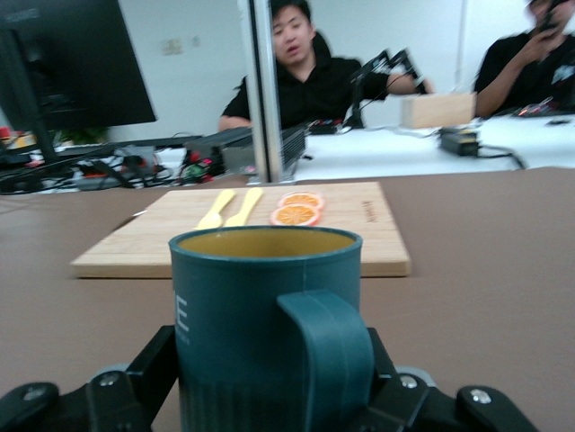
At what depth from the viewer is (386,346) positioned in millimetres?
229

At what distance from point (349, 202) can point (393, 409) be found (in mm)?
370

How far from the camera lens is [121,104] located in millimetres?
879

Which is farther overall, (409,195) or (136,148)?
(136,148)

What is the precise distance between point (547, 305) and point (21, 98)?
3.673ft

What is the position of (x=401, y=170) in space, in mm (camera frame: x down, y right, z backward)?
(-94, 211, -663)

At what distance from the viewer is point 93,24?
79.8cm

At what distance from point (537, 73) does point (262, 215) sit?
1.365 m

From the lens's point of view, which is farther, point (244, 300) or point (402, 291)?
point (402, 291)

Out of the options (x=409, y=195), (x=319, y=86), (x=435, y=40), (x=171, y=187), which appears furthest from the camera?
(x=435, y=40)

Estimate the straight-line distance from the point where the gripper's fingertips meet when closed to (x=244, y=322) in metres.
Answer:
0.066

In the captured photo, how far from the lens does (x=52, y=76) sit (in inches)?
34.21

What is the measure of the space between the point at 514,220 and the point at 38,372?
46.6 cm

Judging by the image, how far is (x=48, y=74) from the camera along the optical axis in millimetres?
867

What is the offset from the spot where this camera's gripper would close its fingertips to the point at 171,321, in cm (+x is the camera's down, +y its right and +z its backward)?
(1.8, -8.4, -10.9)

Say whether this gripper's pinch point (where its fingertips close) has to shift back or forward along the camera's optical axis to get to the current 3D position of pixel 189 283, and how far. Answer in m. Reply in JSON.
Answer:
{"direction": "back", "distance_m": 0.051}

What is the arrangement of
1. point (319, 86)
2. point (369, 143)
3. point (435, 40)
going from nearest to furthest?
point (369, 143) → point (319, 86) → point (435, 40)

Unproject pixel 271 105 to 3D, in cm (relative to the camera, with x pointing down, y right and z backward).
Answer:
(-17.9, -2.9, -54.6)

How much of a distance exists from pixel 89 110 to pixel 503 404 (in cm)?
104.5

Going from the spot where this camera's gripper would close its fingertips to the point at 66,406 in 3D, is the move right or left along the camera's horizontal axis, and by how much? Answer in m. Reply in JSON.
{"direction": "left", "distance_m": 0.056}

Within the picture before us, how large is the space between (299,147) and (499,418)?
2.563 ft

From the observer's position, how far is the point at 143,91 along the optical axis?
85.7 cm

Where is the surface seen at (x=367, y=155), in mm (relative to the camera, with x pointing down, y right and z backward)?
(-149, 179, -802)

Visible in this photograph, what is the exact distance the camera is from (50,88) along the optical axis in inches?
34.76

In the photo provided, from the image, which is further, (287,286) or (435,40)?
(435,40)

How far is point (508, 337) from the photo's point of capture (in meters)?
0.227

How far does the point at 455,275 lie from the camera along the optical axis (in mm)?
300
